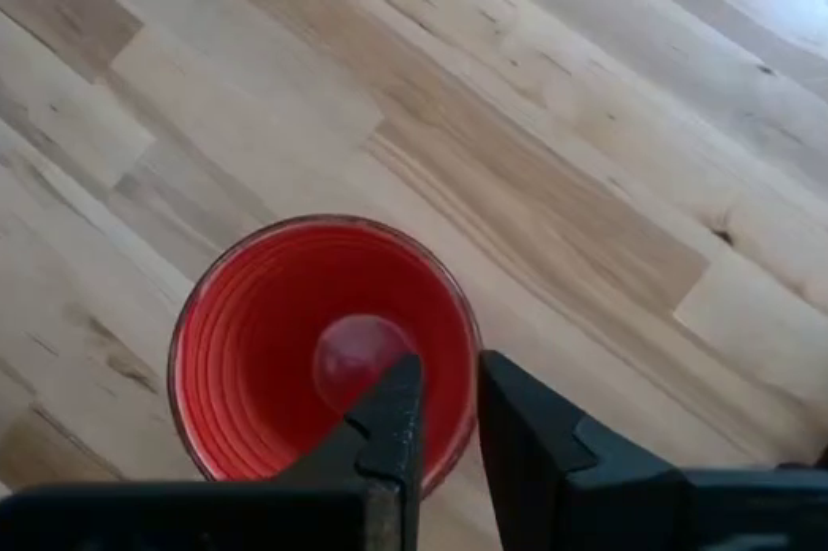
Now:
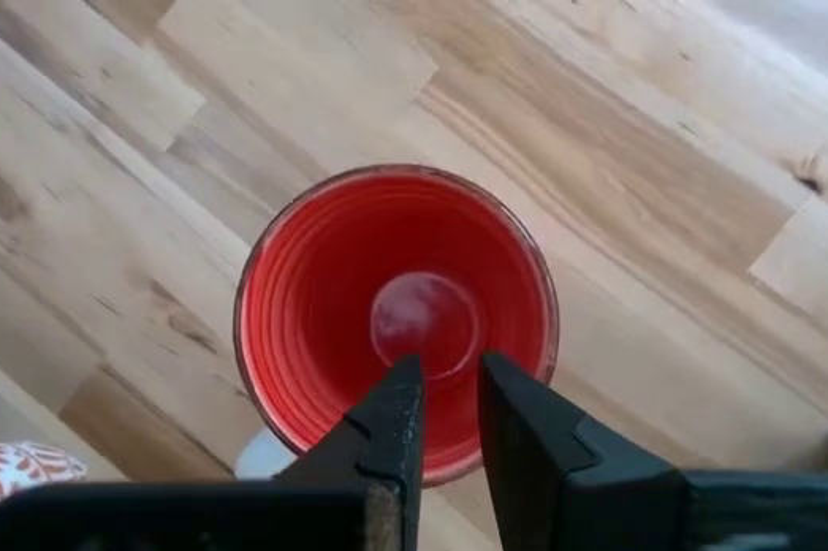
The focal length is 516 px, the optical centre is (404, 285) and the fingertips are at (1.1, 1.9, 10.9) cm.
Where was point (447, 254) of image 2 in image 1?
[386, 299]
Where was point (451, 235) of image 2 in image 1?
[389, 281]
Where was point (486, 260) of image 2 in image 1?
[422, 307]
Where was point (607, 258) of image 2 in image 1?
[545, 304]
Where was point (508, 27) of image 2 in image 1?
[452, 83]
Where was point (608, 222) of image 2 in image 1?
[547, 270]
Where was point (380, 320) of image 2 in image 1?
[321, 361]
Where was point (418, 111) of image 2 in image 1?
[365, 157]
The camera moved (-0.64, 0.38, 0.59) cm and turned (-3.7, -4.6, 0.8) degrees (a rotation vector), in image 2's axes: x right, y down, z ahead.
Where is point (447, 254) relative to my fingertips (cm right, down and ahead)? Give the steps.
Match in image 1: (386, 299)
Lens distortion: small
Corrected for the turn = (386, 299) rotated by (3.7, 4.6, -0.8) degrees = (427, 266)
Shift in x = 427 - 447 = -20 px
Pixels from centre = 427 - 404 = 23 px
Depth = (focal length * move right - pixels from centre * move ahead) / shift = (516 * (-0.64) - 23 * 0.59) / (-20) = (-330.24 - 13.57) / (-20) = -343.81 / (-20) = 17.2 cm
Right of the camera = (x - centre x) * depth / focal length = (447 - 404) * 17.2 / 516 = 1.4 cm
Down from the camera = (y - centre y) * depth / focal length = (254 - 285) * 17.2 / 516 = -1.0 cm
Offset = (right, down, depth) - fingertips = (1.4, -1.0, 17.2) - (1.1, 1.9, 10.9) = (0.3, -2.9, 6.3) cm
Would closing now pinch that exact spot? no
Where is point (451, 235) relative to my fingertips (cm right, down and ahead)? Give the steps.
Match in image 1: (389, 281)
Lens distortion: small
Corrected for the turn = (389, 281) rotated by (3.7, 4.6, -0.8) degrees = (430, 247)
Shift in x = 430 - 451 = -21 px
Pixels from centre = 430 - 404 = 26 px
Depth = (focal length * move right - pixels from centre * move ahead) / shift = (516 * (-0.64) - 26 * 0.59) / (-21) = (-330.24 - 15.34) / (-21) = -345.58 / (-21) = 16.5 cm
Right of the camera = (x - centre x) * depth / focal length = (451 - 404) * 16.5 / 516 = 1.5 cm
Down from the camera = (y - centre y) * depth / focal length = (235 - 285) * 16.5 / 516 = -1.6 cm
Offset = (right, down, depth) - fingertips = (1.5, -1.6, 16.5) - (1.1, 1.9, 10.9) = (0.4, -3.5, 5.6) cm
Would closing now pinch that exact spot? no
